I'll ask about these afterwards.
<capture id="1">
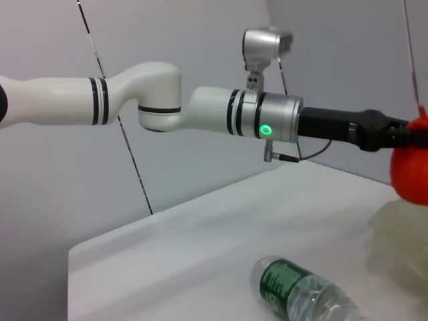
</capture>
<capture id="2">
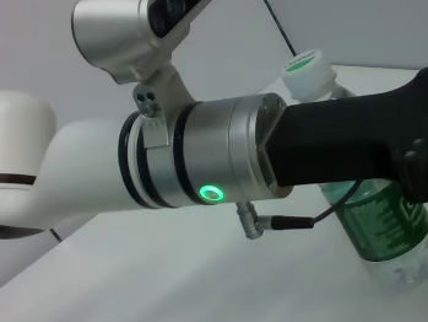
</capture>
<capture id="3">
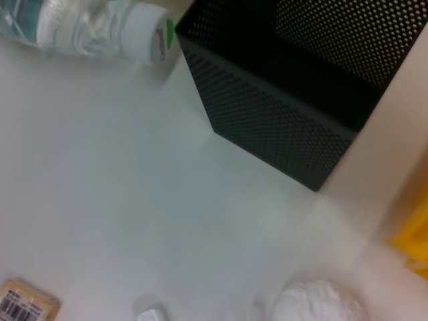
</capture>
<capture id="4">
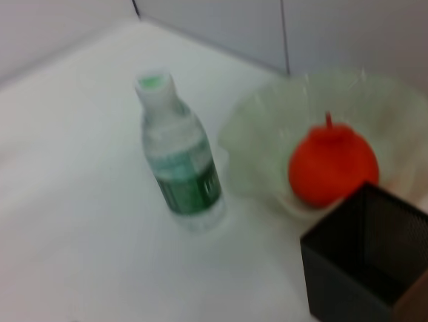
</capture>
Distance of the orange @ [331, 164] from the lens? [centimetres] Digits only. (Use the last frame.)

41.8

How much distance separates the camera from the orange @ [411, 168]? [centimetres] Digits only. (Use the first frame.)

43.7

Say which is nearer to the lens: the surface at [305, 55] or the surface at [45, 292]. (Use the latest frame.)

surface at [45, 292]

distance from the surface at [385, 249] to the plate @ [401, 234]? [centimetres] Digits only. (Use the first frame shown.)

7.6

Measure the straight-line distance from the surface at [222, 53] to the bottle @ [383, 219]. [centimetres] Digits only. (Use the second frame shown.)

56.0

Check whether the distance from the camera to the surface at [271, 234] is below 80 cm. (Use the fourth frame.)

Yes

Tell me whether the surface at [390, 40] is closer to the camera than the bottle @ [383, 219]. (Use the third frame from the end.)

No

